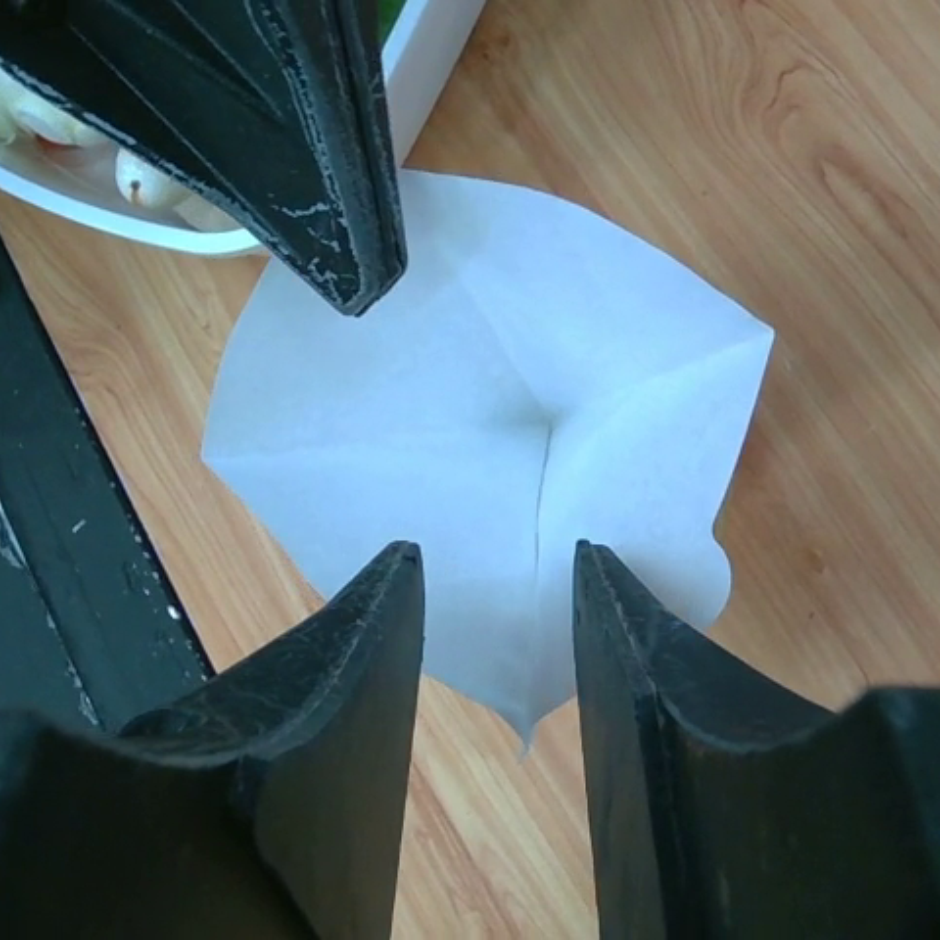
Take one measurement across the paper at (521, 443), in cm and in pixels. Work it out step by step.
Actual size ≈ 10.5 cm
Edge pixels: (275, 265), (728, 594)
Apparent size = √((728 - 275)² + (594 - 265)²) = 560 px
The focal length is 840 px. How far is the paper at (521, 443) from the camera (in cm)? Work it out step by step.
Distance = focal length × actual size / apparent size = 840 × 10.5 / 560 = 15.8 cm
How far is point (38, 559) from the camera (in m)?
0.431
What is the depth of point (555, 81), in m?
0.388
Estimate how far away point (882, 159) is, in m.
0.348
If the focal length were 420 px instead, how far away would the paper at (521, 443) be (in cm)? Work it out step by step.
Distance = focal length × actual size / apparent size = 420 × 10.5 / 560 = 7.9 cm
